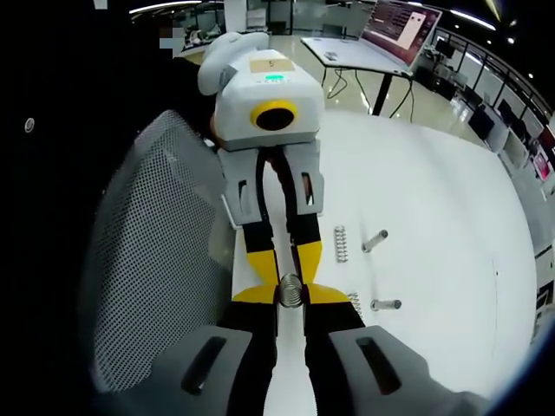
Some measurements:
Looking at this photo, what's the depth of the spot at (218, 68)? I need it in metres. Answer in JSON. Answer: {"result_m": 0.082}
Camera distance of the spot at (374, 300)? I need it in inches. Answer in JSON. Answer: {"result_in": 8.0}
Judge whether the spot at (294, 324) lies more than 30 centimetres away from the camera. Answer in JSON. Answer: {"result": false}
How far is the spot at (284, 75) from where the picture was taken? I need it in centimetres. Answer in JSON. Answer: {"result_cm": 7.5}
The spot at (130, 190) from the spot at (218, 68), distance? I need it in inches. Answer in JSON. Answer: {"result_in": 5.5}
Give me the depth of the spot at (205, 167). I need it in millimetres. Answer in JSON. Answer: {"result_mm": 236}
